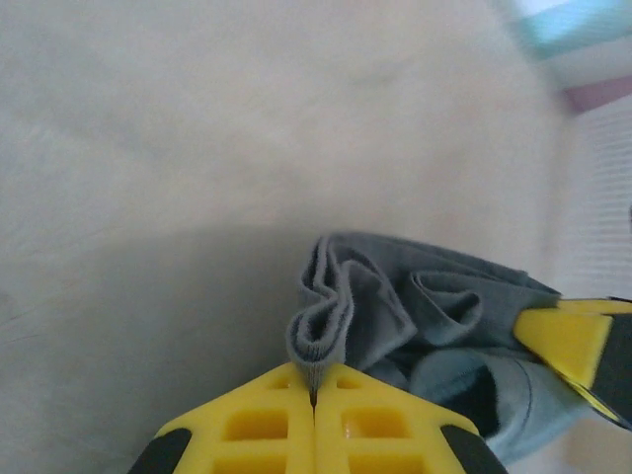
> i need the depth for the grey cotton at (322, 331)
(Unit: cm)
roughly 8.7 centimetres
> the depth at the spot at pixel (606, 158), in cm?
roughly 46.2 centimetres
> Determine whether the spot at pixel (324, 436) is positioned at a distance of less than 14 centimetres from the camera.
yes
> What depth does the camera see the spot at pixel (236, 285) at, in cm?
roughly 17.4 centimetres
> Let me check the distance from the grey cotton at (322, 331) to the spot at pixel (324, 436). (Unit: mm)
roughly 28 millimetres
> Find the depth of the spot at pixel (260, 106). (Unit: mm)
roughly 177 millimetres
